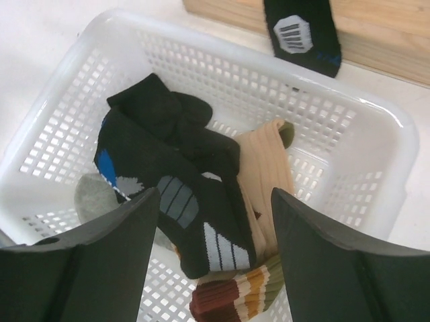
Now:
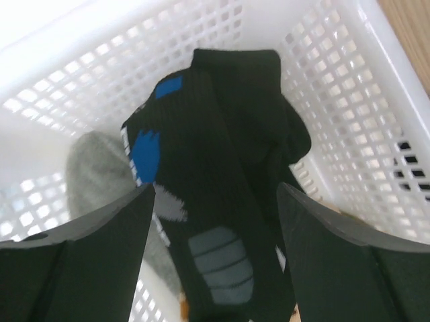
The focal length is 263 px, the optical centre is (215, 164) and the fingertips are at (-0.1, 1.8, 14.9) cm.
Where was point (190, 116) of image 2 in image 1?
[115, 129]
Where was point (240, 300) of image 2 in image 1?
[194, 214]
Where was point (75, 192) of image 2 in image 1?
[81, 210]
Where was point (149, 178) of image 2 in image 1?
[112, 176]
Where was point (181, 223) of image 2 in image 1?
[142, 190]
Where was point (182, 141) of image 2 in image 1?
[117, 144]
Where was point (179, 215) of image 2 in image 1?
[139, 187]
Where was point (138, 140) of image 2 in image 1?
[99, 160]
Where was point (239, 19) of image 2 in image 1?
[115, 67]
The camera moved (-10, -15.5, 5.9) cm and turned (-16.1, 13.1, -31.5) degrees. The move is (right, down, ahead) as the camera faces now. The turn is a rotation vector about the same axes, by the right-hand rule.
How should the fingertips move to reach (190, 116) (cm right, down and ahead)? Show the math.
Match in image 1: (115, 129)
Lens distortion: small
With the camera's turn undone = (115, 129) rotated by (16.1, -13.1, 31.5) degrees = (90, -37)
Disparity in y = -37 - 116 = -153 px
Pixels from centre = -37 - 164 = -201 px
Depth = (focal length · move down - pixels from centre · move ahead) / disparity = (263 · (-15.5) - (-201) · 5.9) / (-153) = (-4076.5 - (-1185.9)) / (-153) = -2890.6 / (-153) = 18.9 cm
Right of the camera = (x - centre x) · depth / focal length = (190 - 215) · 18.9 / 263 = -1.8 cm
Down from the camera = (y - centre y) · depth / focal length = (116 - 164) · 18.9 / 263 = -3.4 cm
Offset = (right, down, depth) - fingertips = (-1.8, -3.4, 18.9) - (-0.1, 1.8, 14.9) = (-1.7, -5.2, 4.0) cm
Between the fingers? no
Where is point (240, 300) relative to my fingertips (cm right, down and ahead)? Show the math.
Match in image 1: (194, 214)
Lens distortion: small
With the camera's turn undone = (194, 214) rotated by (16.1, -13.1, 31.5) degrees = (130, 107)
Disparity in y = 107 - 300 = -193 px
Pixels from centre = 107 - 164 = -57 px
Depth = (focal length · move down - pixels from centre · move ahead) / disparity = (263 · (-15.5) - (-57) · 5.9) / (-193) = (-4076.5 - (-336.3)) / (-193) = -3740.2 / (-193) = 19.4 cm
Right of the camera ≈ 1.9 cm
Down from the camera ≈ 10.2 cm
Offset = (right, down, depth) - fingertips = (1.9, 10.2, 19.4) - (-0.1, 1.8, 14.9) = (2.0, 8.4, 4.5) cm
Between the fingers? no
